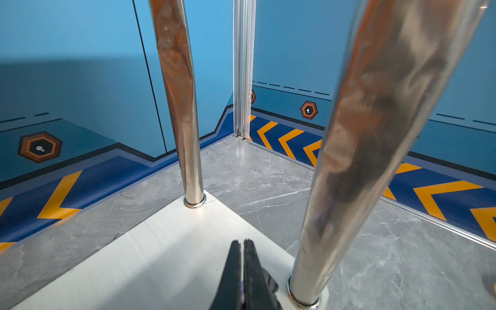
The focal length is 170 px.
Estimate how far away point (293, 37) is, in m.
0.424
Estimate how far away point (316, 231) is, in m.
0.112
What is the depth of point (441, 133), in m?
0.318
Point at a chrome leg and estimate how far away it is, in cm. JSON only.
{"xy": [168, 10], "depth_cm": 14.1}
